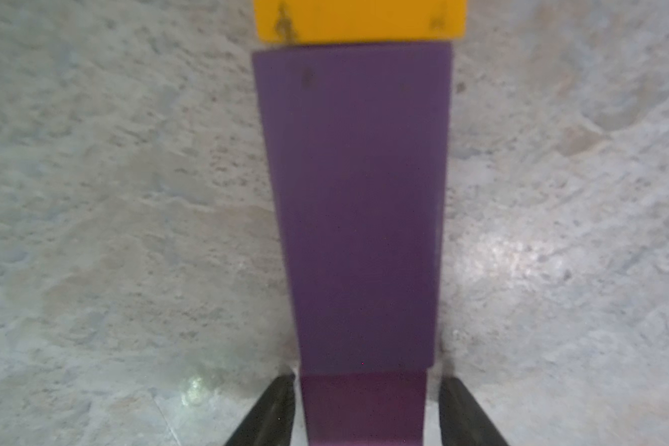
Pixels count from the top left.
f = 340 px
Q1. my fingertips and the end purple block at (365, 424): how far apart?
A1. 0.6 inches

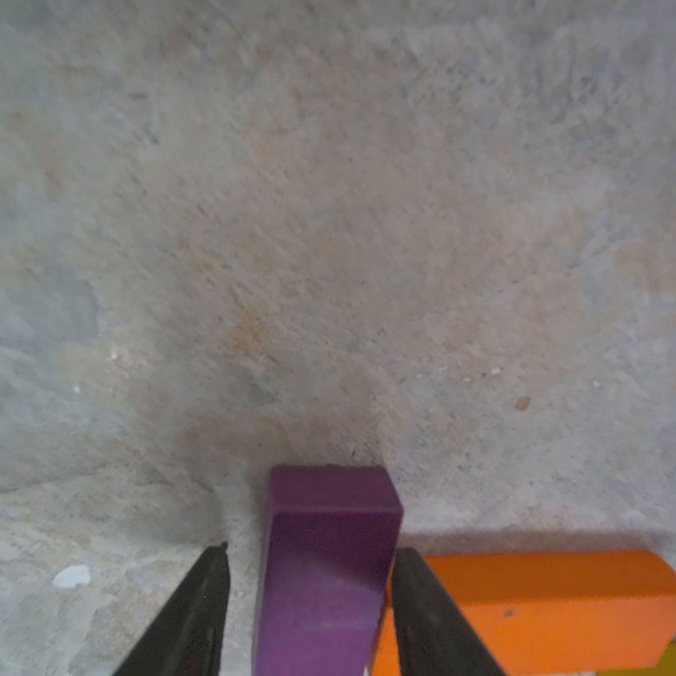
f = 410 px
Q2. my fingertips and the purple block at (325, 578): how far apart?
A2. 0.4 inches

